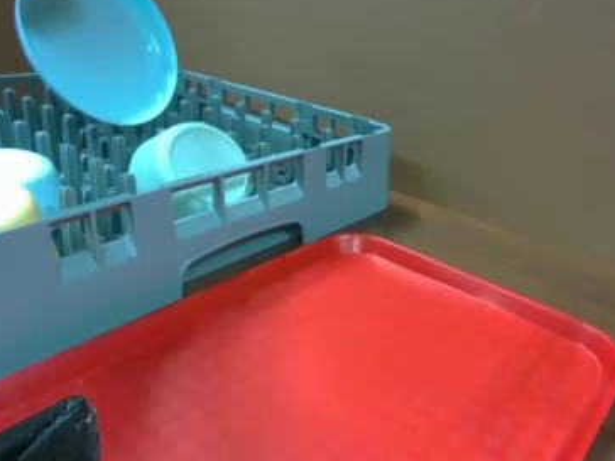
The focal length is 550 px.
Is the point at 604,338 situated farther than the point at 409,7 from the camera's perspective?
No

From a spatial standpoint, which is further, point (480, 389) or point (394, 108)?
point (394, 108)

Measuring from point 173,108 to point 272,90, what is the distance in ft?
0.522

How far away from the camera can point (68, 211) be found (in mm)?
387

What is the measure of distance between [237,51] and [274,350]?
0.597m

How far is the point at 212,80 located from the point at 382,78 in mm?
279

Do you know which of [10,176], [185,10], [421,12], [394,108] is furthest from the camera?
[185,10]

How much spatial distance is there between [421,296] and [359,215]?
0.567 feet

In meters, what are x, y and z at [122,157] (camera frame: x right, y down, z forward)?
(-0.229, -0.092, 0.711)

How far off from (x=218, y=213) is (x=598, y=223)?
15.85 inches

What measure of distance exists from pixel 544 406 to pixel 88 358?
0.315 m

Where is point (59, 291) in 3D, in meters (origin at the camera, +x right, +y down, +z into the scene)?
(-0.168, 0.042, 0.394)

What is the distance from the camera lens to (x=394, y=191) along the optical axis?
0.733 m

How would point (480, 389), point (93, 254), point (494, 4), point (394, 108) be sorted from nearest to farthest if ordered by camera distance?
point (480, 389) → point (93, 254) → point (494, 4) → point (394, 108)

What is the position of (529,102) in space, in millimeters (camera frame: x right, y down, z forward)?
(247, -143, 584)

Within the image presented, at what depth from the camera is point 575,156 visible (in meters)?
0.566

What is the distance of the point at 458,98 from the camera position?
0.640 m

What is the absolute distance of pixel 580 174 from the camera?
1.866ft

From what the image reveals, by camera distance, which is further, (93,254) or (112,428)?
(93,254)

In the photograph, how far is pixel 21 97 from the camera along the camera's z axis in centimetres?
75.3

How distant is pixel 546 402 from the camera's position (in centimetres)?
36.7

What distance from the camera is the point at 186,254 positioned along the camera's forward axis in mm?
467

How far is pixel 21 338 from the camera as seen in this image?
0.384m
